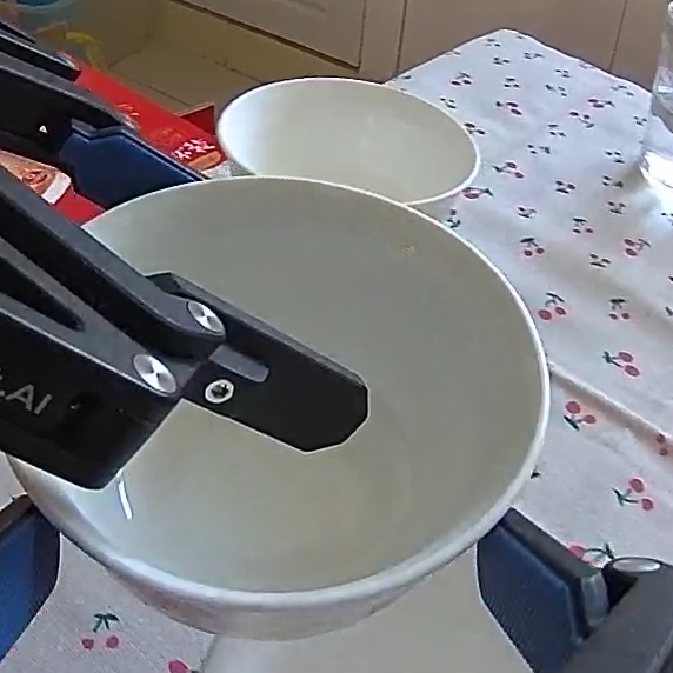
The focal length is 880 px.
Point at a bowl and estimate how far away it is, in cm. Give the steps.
Position in the image: (355, 133)
Endpoints: (225, 110), (478, 164)
Apparent size = √((478 − 225)² + (164 − 110)²) = 259 px
Actual size ≈ 11.3 cm
Distance = focal length × actual size / apparent size = 880 × 11.3 / 259 = 38.4 cm
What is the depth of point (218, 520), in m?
0.161
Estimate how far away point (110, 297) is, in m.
0.116
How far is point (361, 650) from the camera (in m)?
0.245
